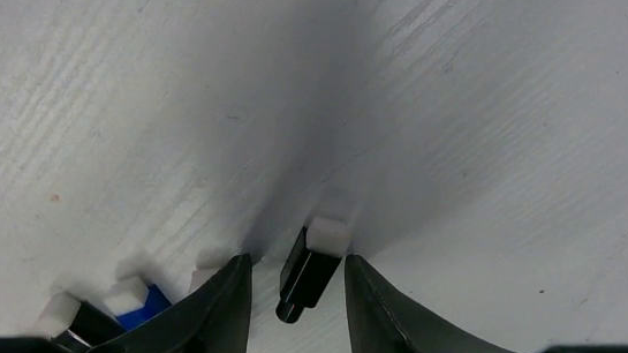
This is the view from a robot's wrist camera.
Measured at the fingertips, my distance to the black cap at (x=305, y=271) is 1.1 cm.
